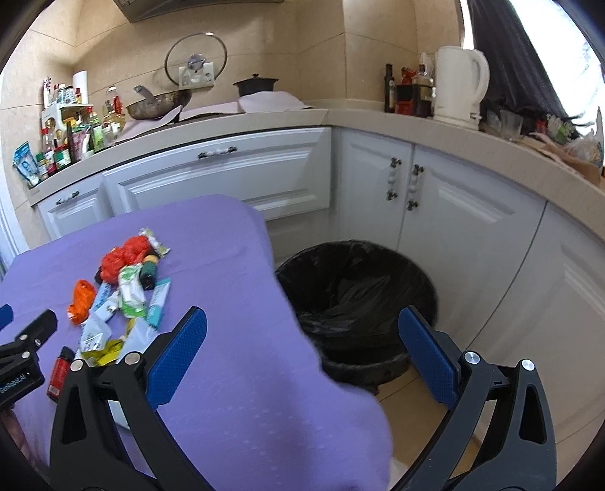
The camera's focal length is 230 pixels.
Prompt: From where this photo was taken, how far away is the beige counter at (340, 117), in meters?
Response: I'd say 0.675 meters.

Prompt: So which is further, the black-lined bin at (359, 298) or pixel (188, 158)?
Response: I'd go with pixel (188, 158).

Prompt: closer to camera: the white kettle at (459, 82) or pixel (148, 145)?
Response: The white kettle at (459, 82) is the nearer one.

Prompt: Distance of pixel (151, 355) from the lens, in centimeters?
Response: Close to 6.6 centimeters.

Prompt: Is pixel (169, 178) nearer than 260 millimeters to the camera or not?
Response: No

